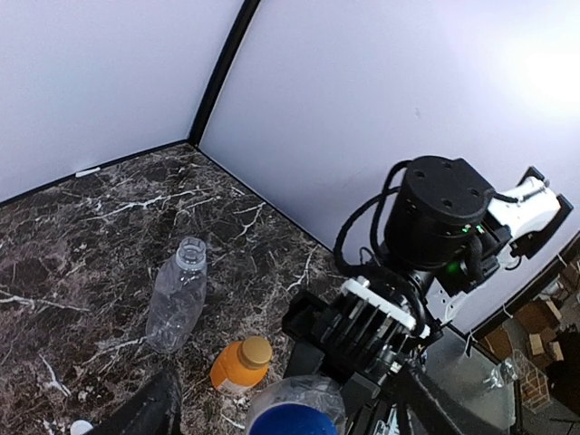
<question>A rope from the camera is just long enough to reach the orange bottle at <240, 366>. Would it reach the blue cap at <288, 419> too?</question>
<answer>yes</answer>
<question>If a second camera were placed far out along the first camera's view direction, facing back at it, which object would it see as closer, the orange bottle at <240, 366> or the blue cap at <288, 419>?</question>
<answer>the orange bottle</answer>
